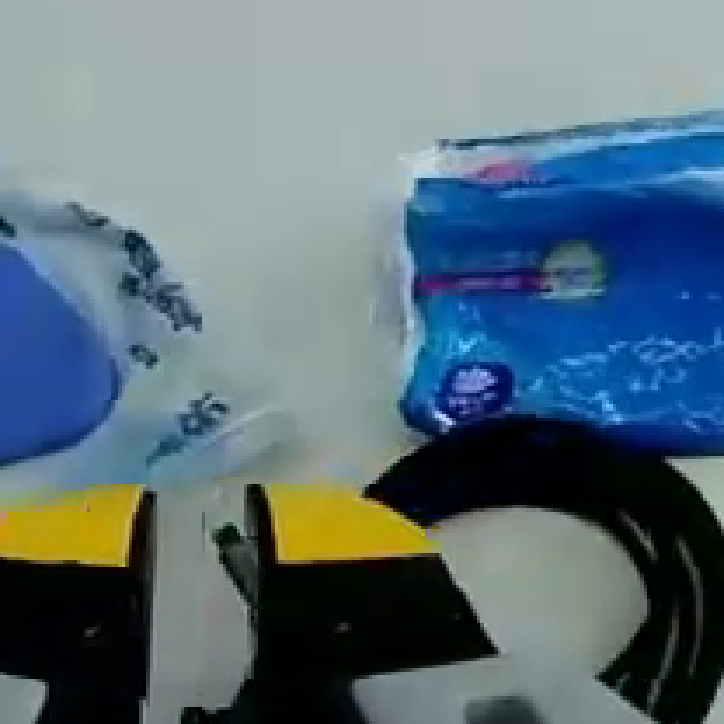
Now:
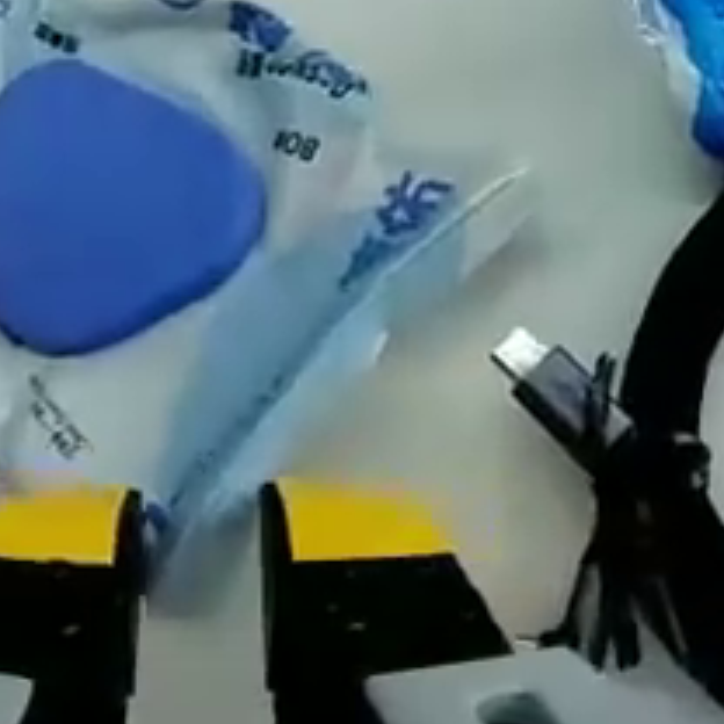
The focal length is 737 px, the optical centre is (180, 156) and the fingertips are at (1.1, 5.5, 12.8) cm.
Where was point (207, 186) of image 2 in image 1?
[80, 369]
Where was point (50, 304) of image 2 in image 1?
out of view
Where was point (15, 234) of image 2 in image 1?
out of view
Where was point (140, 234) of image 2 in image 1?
[30, 393]
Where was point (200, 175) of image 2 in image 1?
[76, 360]
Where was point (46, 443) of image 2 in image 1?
out of view
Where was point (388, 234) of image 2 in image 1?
[184, 434]
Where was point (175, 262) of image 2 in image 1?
[52, 418]
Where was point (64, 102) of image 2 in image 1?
out of view
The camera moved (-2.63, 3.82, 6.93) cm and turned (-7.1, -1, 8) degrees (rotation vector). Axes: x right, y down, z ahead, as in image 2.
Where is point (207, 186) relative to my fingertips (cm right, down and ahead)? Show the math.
In image 1: (80, 369)
Lens distortion: too large to triangulate
Depth by eye ≈ 16.5 cm
Right of the camera = (x - centre x) * depth / focal length = (207 - 180) * 16.5 / 737 = 0.6 cm
Down from the camera = (y - centre y) * depth / focal length = (186 - 156) * 16.5 / 737 = 0.7 cm
From the fingertips = (right, down, depth) - fingertips = (0.6, 0.7, 16.5) - (1.1, 5.5, 12.8) = (-0.5, -4.8, 3.7) cm
If I closed now, would that point be between the fingertips? no
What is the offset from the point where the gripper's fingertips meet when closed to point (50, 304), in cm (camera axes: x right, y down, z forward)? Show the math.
In image 1: out of view, so can't triangulate
Depth by eye ≈ 17.0 cm
Right of the camera = (x - centre x) * depth / focal length = (50 - 180) * 17.0 / 737 = -3.0 cm
Down from the camera = (y - centre y) * depth / focal length = (304 - 156) * 17.0 / 737 = 3.4 cm
From the fingertips = (right, down, depth) - fingertips = (-3.0, 3.4, 17.0) - (1.1, 5.5, 12.8) = (-4.1, -2.1, 4.2) cm
If I closed now, would that point be between the fingertips? no
